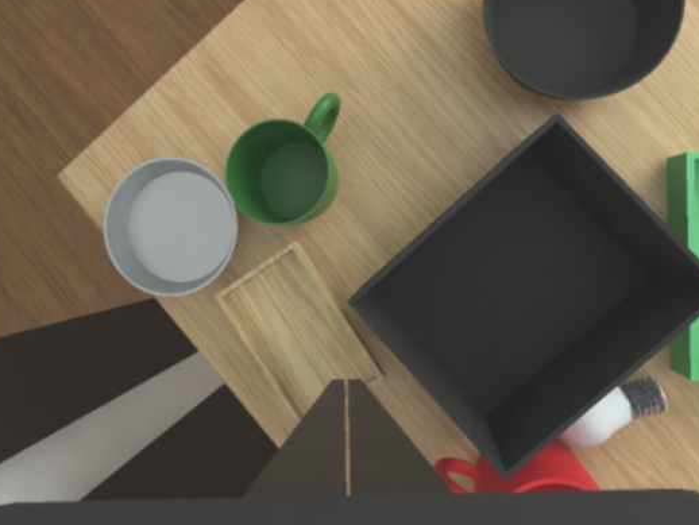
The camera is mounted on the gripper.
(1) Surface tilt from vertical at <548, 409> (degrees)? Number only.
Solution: 0
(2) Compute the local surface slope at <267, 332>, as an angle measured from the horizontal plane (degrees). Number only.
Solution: 0
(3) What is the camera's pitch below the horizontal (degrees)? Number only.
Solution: 83
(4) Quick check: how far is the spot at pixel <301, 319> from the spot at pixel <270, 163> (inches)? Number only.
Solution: 5.0
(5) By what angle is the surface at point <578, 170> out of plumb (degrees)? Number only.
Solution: 0
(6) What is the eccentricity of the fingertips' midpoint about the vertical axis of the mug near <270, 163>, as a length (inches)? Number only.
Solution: 4.3
